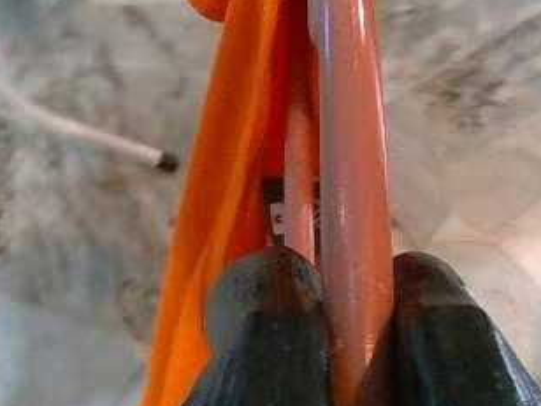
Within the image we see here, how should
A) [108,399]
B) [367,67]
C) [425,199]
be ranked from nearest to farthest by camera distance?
[367,67] → [108,399] → [425,199]

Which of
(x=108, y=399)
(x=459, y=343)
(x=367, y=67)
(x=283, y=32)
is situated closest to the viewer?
(x=459, y=343)

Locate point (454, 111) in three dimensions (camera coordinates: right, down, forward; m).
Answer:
(0.306, -0.150, 1.193)

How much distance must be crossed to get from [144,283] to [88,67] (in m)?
0.456

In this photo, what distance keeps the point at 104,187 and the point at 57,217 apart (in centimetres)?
8.2

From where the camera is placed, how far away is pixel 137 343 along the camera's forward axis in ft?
2.924

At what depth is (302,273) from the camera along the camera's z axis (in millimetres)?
79

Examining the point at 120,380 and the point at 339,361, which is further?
the point at 120,380

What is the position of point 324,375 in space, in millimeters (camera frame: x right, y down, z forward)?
(5, 16, 64)

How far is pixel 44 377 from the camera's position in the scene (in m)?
0.860

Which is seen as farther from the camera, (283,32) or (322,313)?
(283,32)

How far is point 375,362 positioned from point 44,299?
36.16 inches

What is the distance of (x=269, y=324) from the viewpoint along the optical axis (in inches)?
2.71

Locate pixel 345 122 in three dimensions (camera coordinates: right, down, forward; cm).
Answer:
(0.9, -1.0, 8.8)

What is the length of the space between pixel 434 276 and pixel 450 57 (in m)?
1.271

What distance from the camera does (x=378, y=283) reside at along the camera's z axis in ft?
0.253

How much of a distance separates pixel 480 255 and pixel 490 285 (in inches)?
2.01

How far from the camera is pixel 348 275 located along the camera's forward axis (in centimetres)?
7.7

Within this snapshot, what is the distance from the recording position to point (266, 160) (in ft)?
0.437

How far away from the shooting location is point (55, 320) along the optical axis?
2.991 feet

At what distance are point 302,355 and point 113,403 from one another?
829mm

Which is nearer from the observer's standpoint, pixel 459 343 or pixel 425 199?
pixel 459 343

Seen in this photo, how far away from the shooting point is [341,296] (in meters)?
0.076
